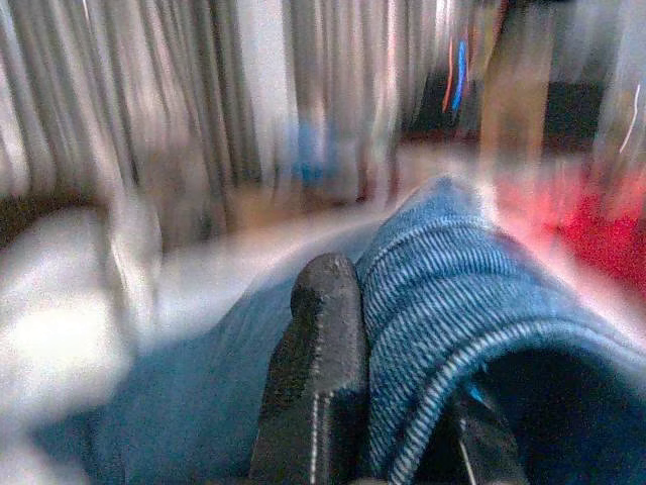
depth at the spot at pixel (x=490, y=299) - 0.063 m
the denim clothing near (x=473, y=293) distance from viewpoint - 0.065 m
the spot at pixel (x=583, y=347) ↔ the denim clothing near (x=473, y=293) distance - 0.017 m
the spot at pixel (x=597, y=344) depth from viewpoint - 0.062 m
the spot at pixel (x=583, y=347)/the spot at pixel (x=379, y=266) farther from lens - the spot at pixel (x=379, y=266)
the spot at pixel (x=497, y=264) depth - 0.072 m
